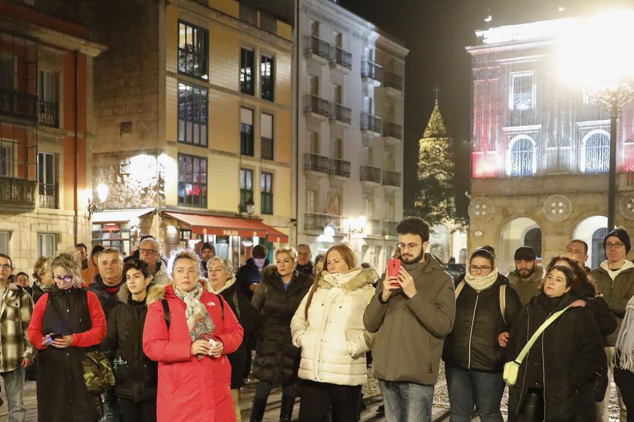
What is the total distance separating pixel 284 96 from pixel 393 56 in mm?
12178

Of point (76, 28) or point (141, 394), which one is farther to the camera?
point (76, 28)

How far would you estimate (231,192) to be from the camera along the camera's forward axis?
33.2 m

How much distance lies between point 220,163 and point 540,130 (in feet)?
58.0

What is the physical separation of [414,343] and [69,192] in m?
23.6

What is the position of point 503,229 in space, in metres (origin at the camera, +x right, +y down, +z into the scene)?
(9.35, 1.01, 41.66)

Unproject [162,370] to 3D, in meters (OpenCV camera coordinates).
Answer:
(-1.11, 1.15, 5.68)

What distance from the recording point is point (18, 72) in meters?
25.5

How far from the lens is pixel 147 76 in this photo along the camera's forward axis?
29801 millimetres

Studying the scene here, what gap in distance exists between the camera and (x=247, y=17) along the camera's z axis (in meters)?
34.5

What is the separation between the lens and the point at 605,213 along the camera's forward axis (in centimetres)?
4016

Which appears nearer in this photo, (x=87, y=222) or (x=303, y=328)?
(x=303, y=328)

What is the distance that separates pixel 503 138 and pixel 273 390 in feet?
109

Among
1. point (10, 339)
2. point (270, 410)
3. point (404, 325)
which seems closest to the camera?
point (404, 325)

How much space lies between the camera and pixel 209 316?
5825mm

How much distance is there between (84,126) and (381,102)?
835 inches

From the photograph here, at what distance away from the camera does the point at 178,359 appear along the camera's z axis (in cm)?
556

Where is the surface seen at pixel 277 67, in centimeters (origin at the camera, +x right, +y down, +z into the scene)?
(-179, -631, 3647)

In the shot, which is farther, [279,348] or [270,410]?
[270,410]

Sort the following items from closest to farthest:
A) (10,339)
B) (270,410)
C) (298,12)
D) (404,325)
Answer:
1. (404,325)
2. (10,339)
3. (270,410)
4. (298,12)

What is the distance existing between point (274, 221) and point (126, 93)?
920 centimetres

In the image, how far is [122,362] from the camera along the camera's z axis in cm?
620

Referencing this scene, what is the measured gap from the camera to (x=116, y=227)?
28.4 metres
